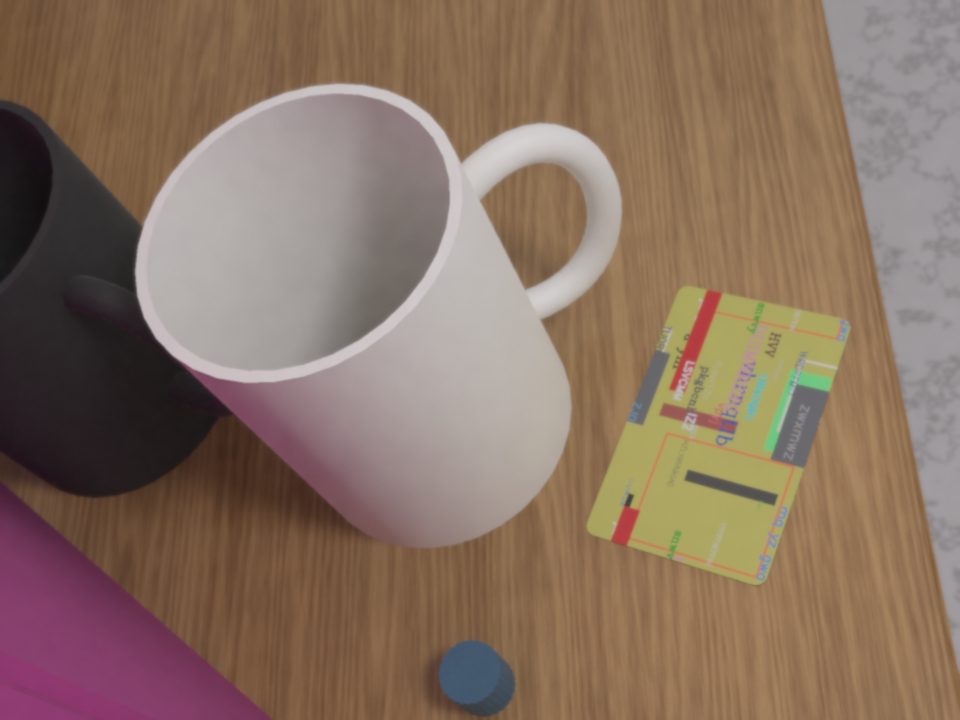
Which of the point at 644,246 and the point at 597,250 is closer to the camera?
the point at 597,250

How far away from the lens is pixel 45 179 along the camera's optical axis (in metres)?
0.407

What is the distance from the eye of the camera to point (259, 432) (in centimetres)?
32.9

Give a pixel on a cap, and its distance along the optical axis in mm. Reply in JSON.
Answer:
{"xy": [477, 678], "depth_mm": 345}

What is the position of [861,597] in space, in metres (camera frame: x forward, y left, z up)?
(0.341, -0.102, -0.063)

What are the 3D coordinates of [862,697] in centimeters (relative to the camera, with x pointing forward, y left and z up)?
(32.9, -9.9, -8.7)

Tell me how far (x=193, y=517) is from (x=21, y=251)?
110mm

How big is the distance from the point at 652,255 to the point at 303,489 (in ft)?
0.441

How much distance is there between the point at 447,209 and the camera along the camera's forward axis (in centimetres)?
35.9

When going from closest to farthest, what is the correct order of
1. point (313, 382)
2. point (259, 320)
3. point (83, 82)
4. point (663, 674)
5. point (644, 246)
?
point (313, 382)
point (663, 674)
point (259, 320)
point (644, 246)
point (83, 82)

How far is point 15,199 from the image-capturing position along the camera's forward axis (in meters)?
0.415

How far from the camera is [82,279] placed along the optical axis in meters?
0.351

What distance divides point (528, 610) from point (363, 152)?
13.8cm

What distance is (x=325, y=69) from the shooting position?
491 mm

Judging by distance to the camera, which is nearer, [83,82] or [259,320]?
[259,320]

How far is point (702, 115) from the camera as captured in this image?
430 mm

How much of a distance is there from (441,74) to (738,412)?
180 millimetres

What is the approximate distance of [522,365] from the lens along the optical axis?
34.5cm
